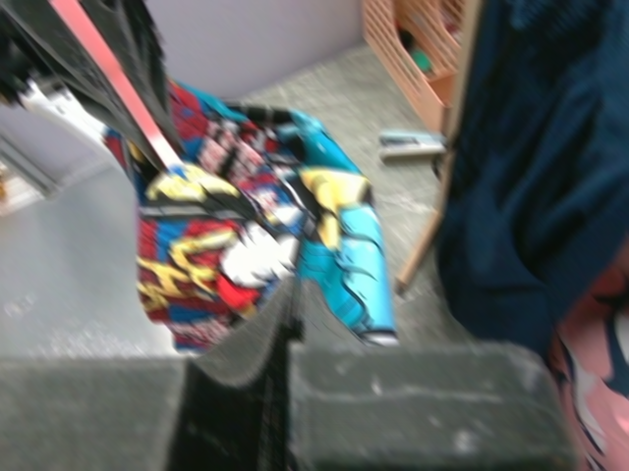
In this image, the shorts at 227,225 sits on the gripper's left.
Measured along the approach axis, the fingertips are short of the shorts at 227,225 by 2.8 centimeters.
